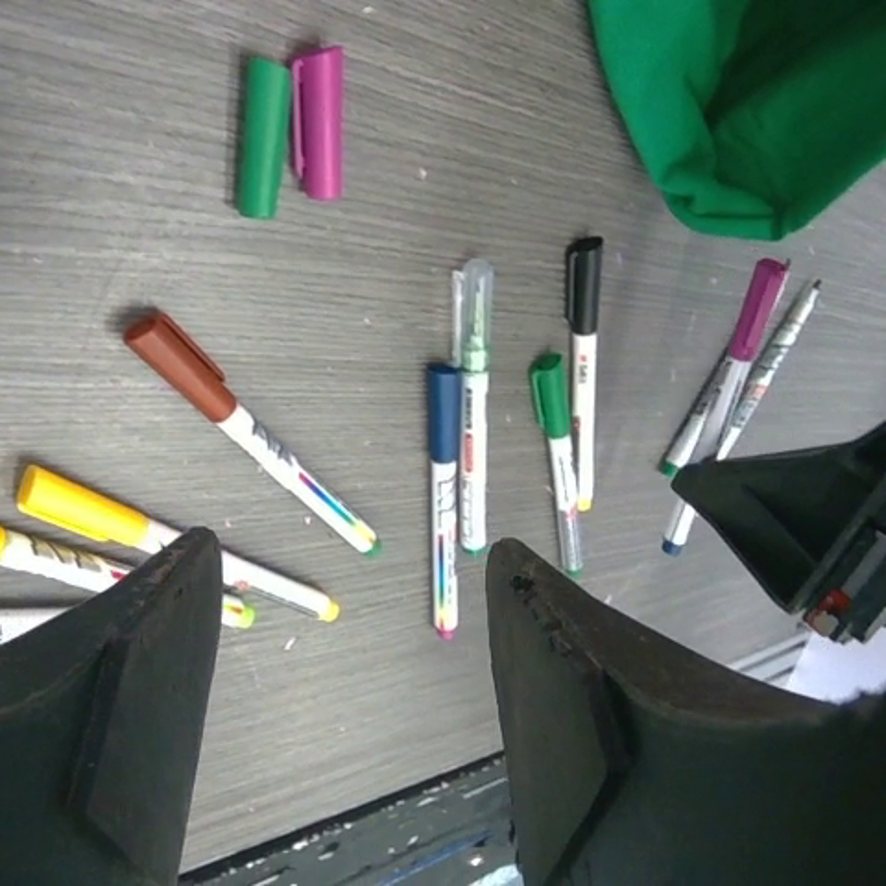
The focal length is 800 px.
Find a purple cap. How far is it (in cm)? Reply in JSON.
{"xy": [316, 65], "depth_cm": 21.8}
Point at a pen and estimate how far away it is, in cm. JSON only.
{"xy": [159, 342], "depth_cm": 22.4}
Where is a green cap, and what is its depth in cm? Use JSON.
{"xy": [550, 395], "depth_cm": 34.5}
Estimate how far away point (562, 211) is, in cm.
31.4
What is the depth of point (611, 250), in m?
0.343
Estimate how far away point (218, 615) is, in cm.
14.2
